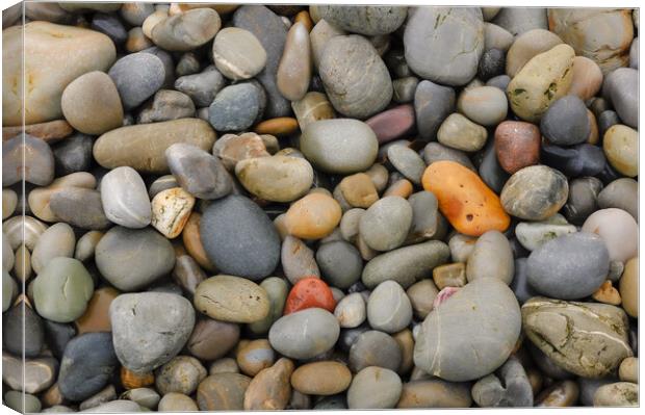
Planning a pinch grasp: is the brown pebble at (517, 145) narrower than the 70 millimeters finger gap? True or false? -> True.
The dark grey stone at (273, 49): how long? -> 88 millimeters.
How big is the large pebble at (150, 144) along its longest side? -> 93 millimeters.
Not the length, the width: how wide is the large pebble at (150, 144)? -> 38 millimeters.
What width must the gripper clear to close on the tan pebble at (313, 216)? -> 34 millimeters.
